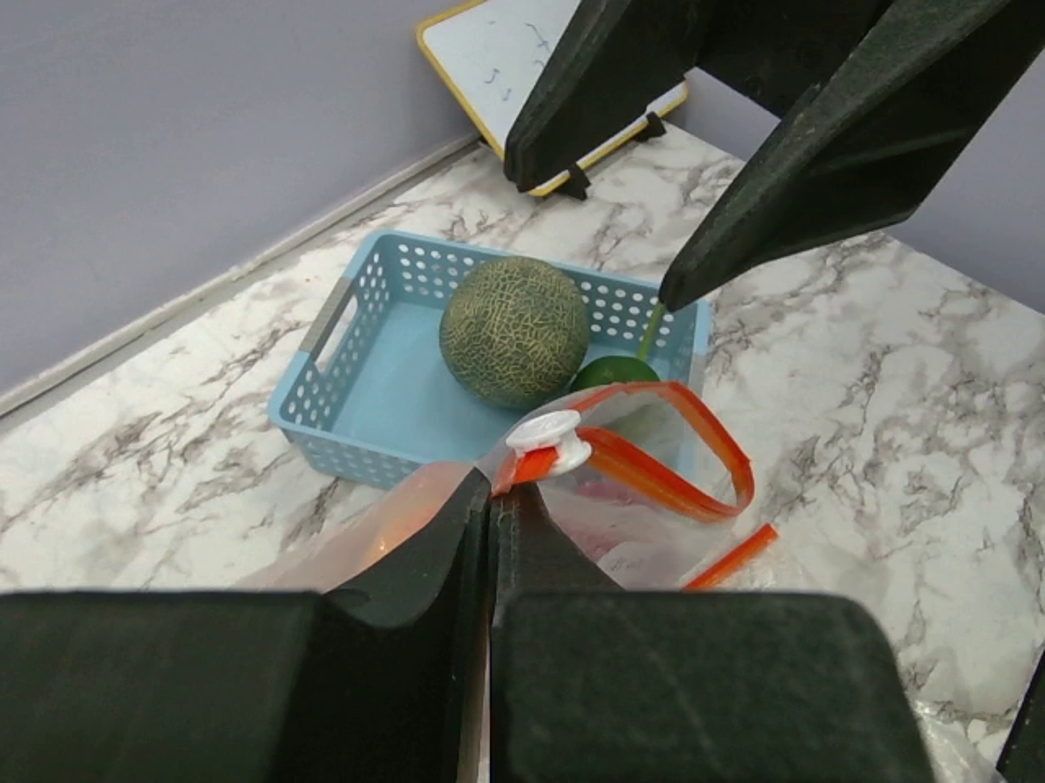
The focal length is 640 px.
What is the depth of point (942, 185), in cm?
67.0
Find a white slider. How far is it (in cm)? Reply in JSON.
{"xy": [549, 431], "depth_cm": 12.9}
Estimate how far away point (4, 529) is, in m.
0.47
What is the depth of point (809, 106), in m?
0.12
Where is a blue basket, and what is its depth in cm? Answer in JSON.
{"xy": [376, 408], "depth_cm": 54.4}
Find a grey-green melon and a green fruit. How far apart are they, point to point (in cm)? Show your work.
Grey-green melon: pixel (513, 330), depth ~ 45.9 cm
Green fruit: pixel (608, 371), depth ~ 50.5 cm
Difference across the image ~ 7.8 cm
Depth difference = 50.5 - 45.9 = 4.6 cm
Distance = sqrt(difference across the image**2 + depth difference**2) = sqrt(7.8**2 + 4.6**2) = 9.1 cm
